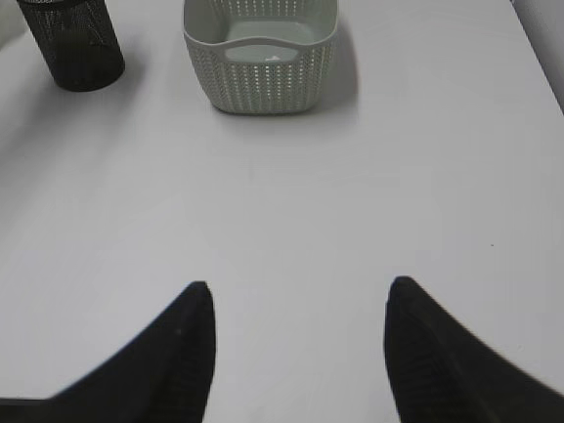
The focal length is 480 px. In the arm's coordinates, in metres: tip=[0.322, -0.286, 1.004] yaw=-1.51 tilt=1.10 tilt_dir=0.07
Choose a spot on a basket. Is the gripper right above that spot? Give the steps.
Basket: at (238, 43)
Spot straight below the gripper: below the image
Offset right in the image: about -0.055 m
Offset up in the image: about 0.331 m
Image right, in the arm's axes = (cos(yaw), sin(yaw)) = (cos(-1.51), sin(-1.51)) = (0.061, -0.998)
Image up, in the arm's axes = (-sin(yaw), cos(yaw)) = (0.998, 0.061)
Move = offset right * image right + offset up * image up = -0.055 * (0.061, -0.998) + 0.331 * (0.998, 0.061) = (0.327, 0.075) m
Target = tip + move = (0.322, -0.286) + (0.327, 0.075) = (0.649, -0.211) m
Distance to move = sqrt(0.327^2 + 0.075^2) = 0.335 m
Lined up (within 0.02 m)? 0.335 >= 0.02, so no
